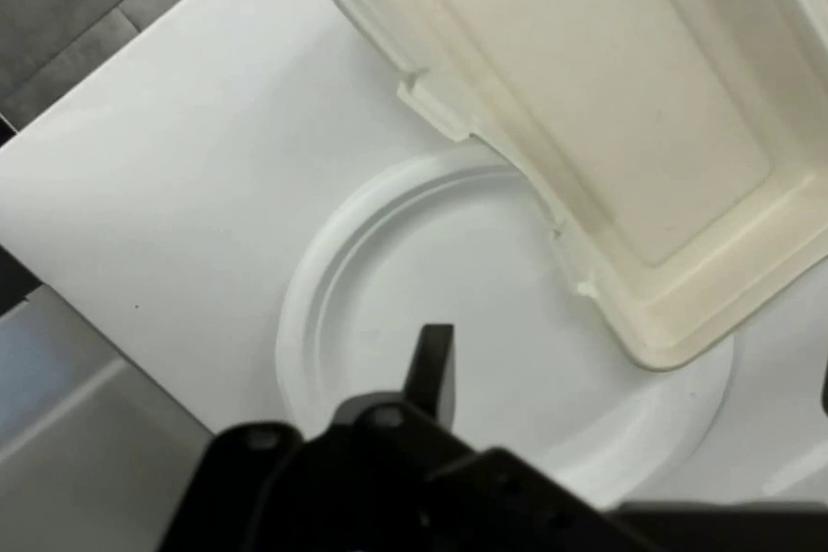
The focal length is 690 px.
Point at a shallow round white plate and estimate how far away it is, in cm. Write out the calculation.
Pixel: (430, 253)
Edge pixels: (297, 267), (729, 371)
Size in pixels = √((729 - 297)² + (371 - 267)²) = 444 px
Actual size ≈ 22.3 cm
Distance = focal length · actual size / size in pixels = 690 · 22.3 / 444 = 34.7 cm
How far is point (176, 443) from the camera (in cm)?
34.6
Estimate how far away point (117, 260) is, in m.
0.33
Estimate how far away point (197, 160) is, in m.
0.32
